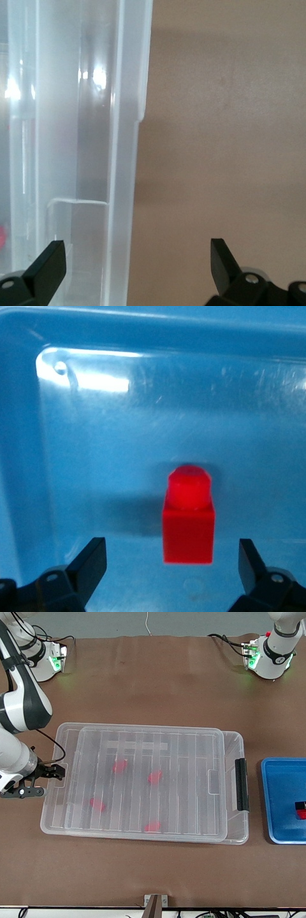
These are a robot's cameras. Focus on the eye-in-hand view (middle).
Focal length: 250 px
Q1. Align with the red block @ (188, 523): left or right?
A) left
B) right
A1. B)

Q2. My camera shows the red block @ (188, 523); should I move up or down in this frame to point straight at it?
A) up
B) down
A2. A)

Q3. Align with the blue tray @ (77, 465): left or right?
A) right
B) left
A3. B)

Q4. gripper cam: up or down to line up with the blue tray @ (77, 465)?
A) up
B) down
A4. A)

